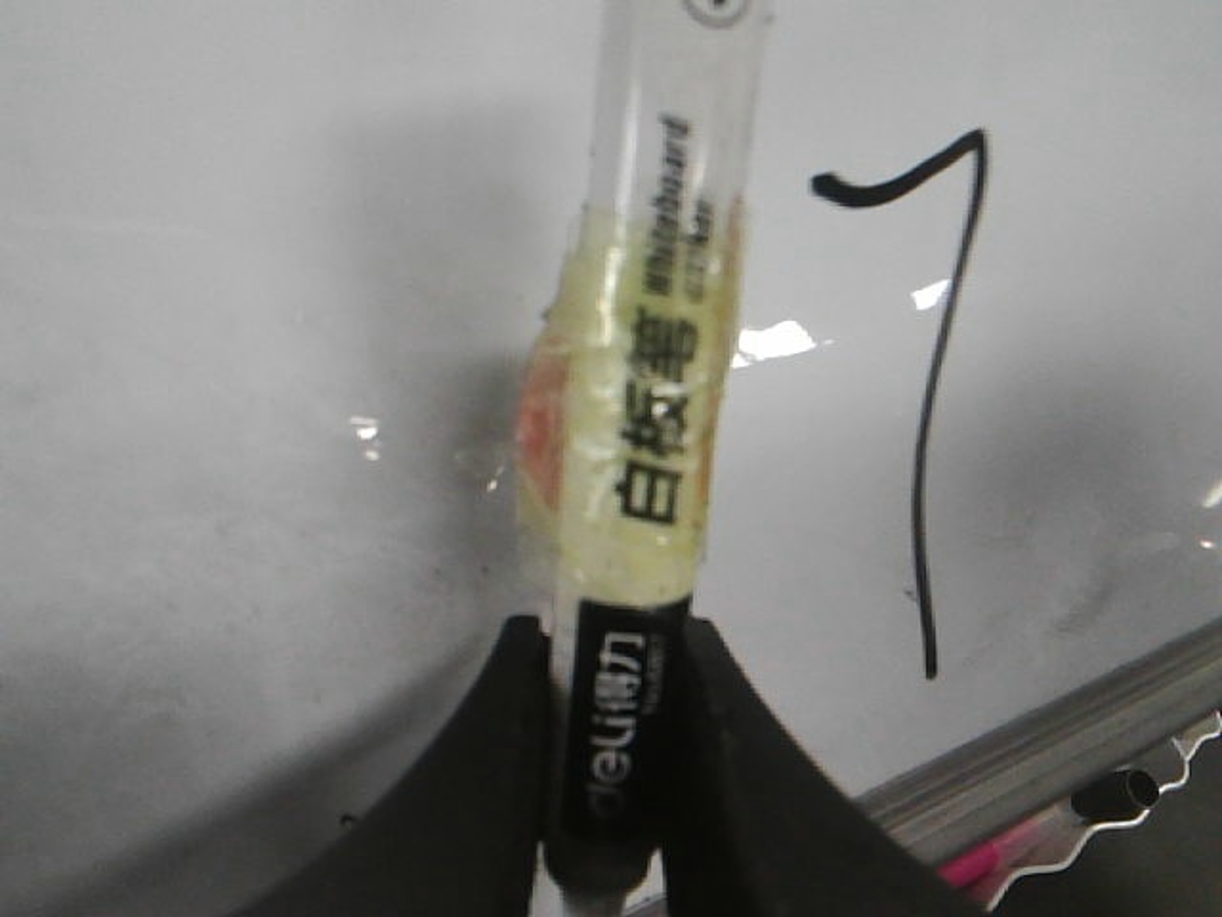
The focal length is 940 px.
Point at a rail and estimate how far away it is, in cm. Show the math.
Position in the image: (1070, 736)
Edges: (1039, 710), (1077, 785)
Apparent size = √((1077 − 1039)² + (785 − 710)²) = 84 px
Physical size ≈ 1.8 cm
Distance from the camera = focal length × physical size / apparent size = 940 × 1.8 / 84 = 20.1 cm
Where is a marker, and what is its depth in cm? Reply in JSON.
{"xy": [638, 421], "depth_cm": 8.6}
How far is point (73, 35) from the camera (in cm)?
11.2
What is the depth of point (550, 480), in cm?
9.5
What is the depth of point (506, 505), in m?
0.140
